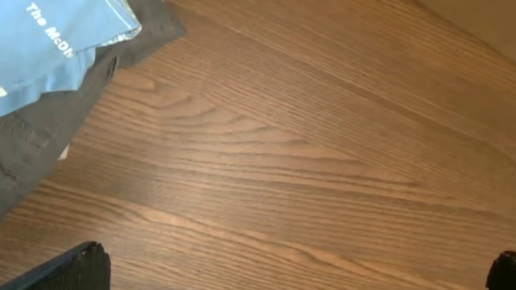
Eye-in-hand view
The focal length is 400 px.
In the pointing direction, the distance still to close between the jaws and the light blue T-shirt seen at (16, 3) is 8.8 inches.
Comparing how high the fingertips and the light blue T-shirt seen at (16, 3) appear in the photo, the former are lower.
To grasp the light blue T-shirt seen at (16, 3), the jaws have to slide left.
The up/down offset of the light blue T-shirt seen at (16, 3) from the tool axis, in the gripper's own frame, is 0.9 inches up.
